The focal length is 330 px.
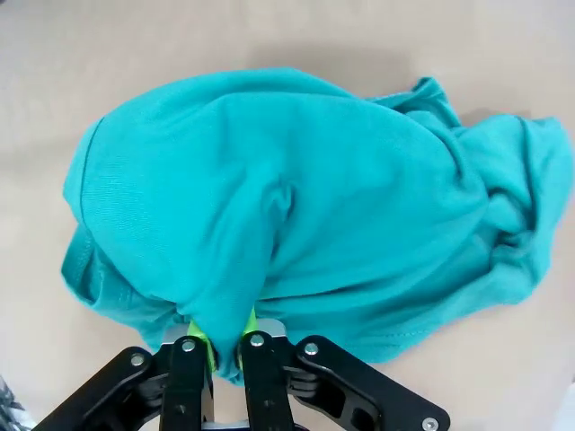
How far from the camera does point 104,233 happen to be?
109mm

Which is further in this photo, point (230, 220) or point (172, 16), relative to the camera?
point (172, 16)

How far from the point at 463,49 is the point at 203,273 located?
166mm

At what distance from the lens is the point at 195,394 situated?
3.10 inches

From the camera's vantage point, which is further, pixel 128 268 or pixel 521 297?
pixel 521 297

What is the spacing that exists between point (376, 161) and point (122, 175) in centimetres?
9.4

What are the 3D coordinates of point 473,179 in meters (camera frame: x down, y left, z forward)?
(-0.018, -0.078, 0.120)

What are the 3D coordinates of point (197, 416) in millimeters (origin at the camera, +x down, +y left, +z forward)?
(50, 23, 72)

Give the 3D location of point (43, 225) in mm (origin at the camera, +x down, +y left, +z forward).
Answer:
(2, 162, 174)

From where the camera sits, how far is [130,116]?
4.40 inches

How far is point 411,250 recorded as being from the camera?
0.412ft

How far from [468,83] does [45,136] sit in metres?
0.25

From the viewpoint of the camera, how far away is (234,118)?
0.12 m

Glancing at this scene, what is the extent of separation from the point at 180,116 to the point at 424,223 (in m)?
0.10

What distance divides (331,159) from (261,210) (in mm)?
31

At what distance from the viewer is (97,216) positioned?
0.355ft

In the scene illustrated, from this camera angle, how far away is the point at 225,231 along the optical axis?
114mm

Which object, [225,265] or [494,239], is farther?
[494,239]

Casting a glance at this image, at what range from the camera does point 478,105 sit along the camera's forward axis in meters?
0.15

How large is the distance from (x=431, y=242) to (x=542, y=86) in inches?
5.12

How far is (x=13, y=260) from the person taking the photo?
183 mm
